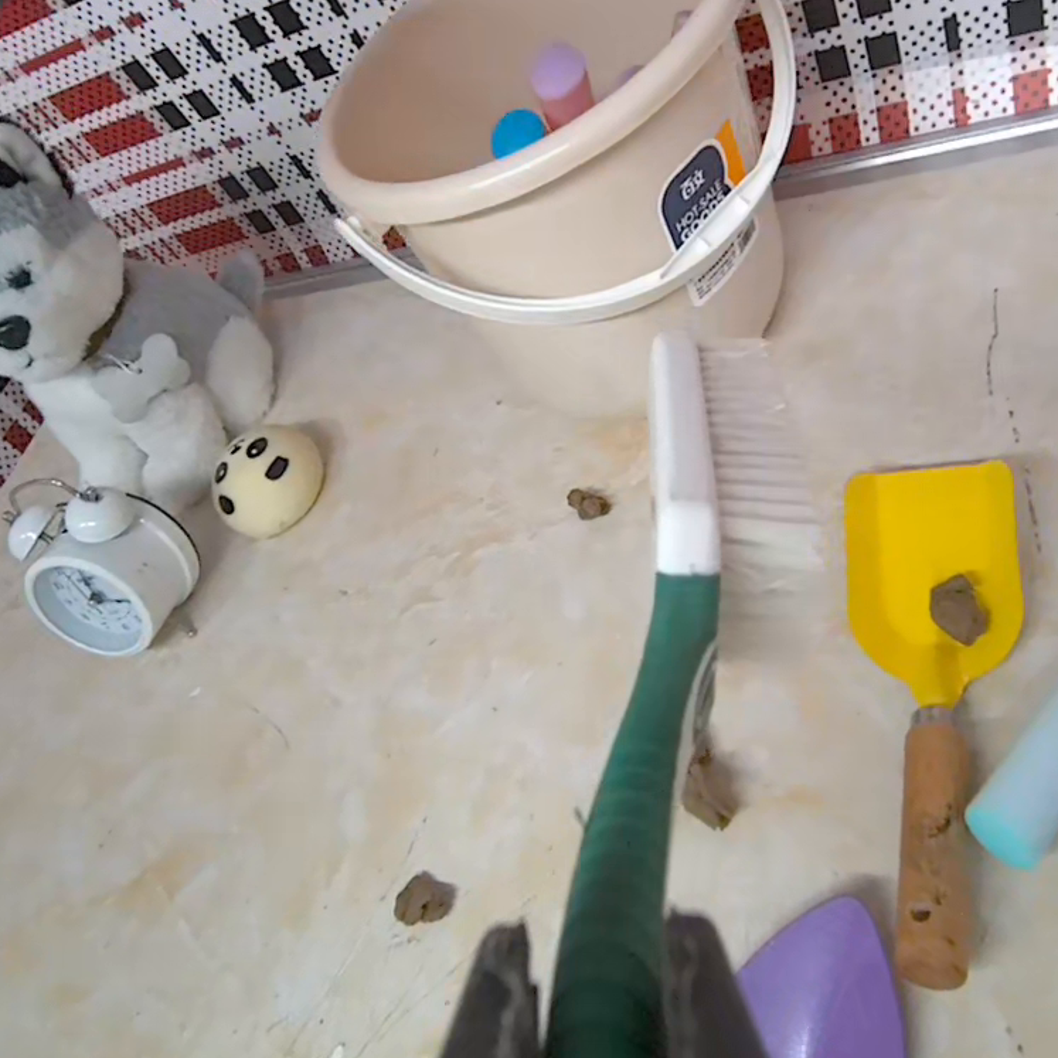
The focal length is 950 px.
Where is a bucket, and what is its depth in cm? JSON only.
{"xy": [604, 240], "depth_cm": 40.9}
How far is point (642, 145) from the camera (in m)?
0.388
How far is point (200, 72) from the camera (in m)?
0.685
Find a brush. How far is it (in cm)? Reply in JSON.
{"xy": [727, 469], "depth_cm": 17.1}
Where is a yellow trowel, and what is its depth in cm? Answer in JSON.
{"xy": [935, 575], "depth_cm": 39.4}
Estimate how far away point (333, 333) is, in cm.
70.9
